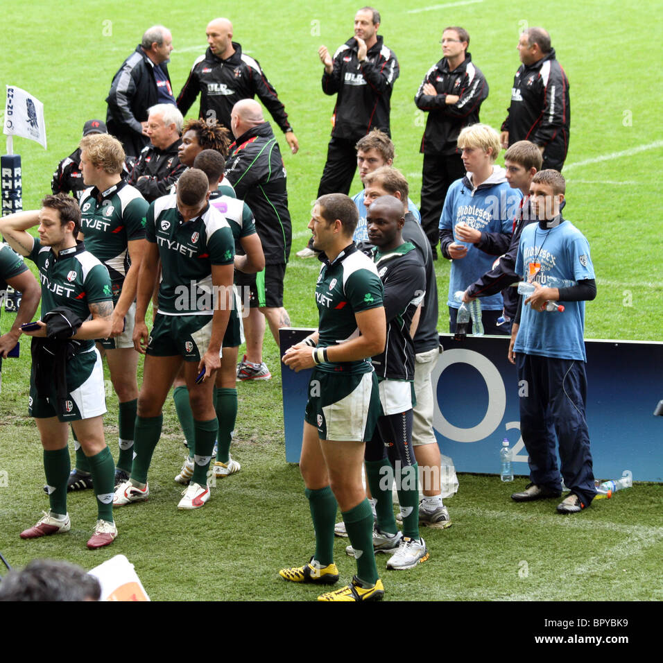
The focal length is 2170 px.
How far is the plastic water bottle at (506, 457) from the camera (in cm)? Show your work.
Opposite edges: (506, 437), (506, 482)
Actual span across the view ≈ 29.2 cm
Apparent span = 482 − 437 = 45 px
Depth = focal length × actual span ÷ apparent span = 2170 × 29.2 ÷ 45 = 1408.1 cm
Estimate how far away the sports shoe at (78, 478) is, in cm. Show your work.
Opposite edges: (67, 481), (92, 481)
Actual span across the view ≈ 17.1 cm
Apparent span = 92 − 67 = 25 px
Depth = focal length × actual span ÷ apparent span = 2170 × 17.1 ÷ 25 = 1484.3 cm
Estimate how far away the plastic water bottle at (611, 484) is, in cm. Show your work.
Opposite edges: (596, 489), (632, 477)
Actual span across the view ≈ 24.2 cm
Apparent span = √((632 − 596)² + (489 − 477)²) = 38 px
Depth = focal length × actual span ÷ apparent span = 2170 × 24.2 ÷ 38 = 1381.9 cm
